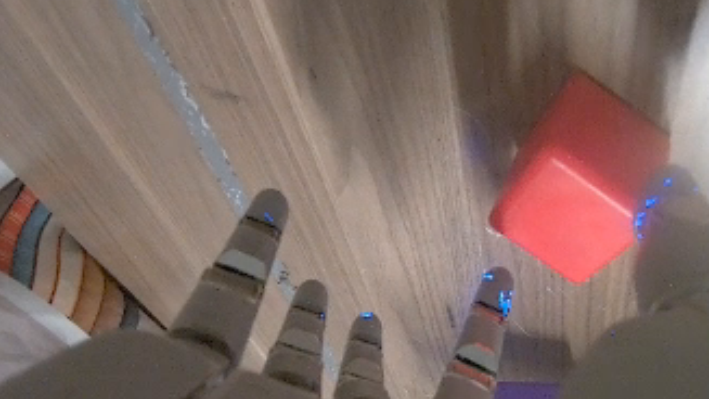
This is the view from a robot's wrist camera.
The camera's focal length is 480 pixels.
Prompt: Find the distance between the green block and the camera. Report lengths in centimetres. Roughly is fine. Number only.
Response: not in the image

Prompt: Who's farther from the camera here, the surface at (x=148, y=100) or the surface at (x=649, y=109)?
Response: surface at (x=148, y=100)

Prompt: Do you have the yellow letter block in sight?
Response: no

Prompt: Point to the red block.
Response: (x=584, y=181)

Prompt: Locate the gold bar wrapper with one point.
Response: no gold bar wrapper in view

